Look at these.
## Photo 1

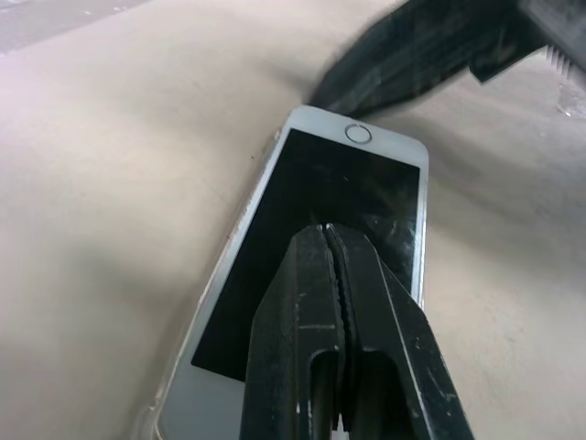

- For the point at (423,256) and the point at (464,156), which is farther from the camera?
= point at (464,156)
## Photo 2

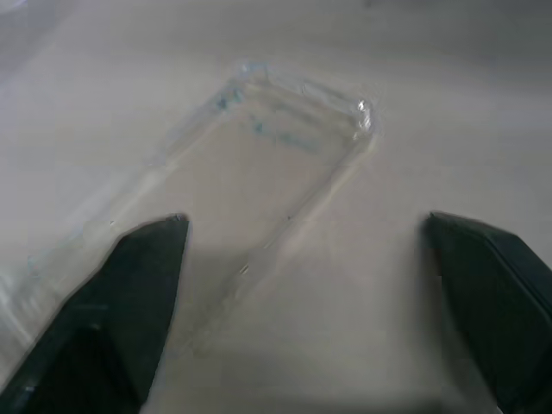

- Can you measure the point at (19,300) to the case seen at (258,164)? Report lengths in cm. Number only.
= 8.3
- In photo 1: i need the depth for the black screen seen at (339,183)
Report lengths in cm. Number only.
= 12.1
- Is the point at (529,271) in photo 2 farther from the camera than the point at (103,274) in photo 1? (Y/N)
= N
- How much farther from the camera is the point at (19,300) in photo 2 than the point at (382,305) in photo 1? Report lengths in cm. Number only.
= 3.3
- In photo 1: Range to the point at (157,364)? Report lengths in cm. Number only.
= 8.5
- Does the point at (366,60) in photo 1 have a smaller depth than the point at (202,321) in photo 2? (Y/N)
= N
